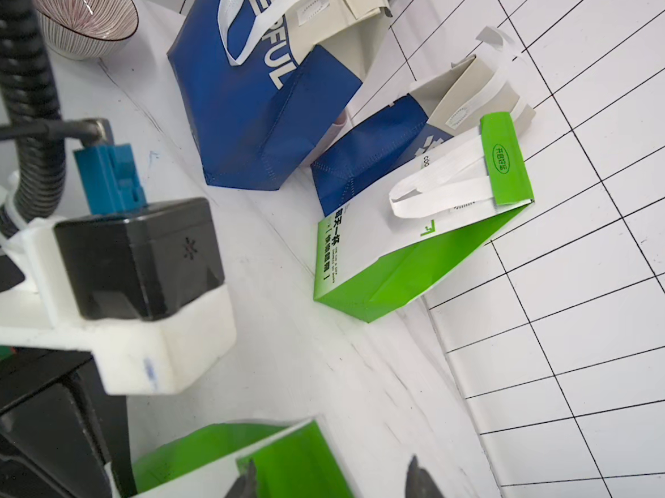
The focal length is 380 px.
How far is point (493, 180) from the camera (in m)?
0.360
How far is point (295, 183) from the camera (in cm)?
56.6
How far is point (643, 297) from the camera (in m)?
0.486
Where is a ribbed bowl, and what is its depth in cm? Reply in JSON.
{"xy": [87, 13], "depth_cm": 41.6}
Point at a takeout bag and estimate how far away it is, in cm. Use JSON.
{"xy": [287, 22], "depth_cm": 35.0}
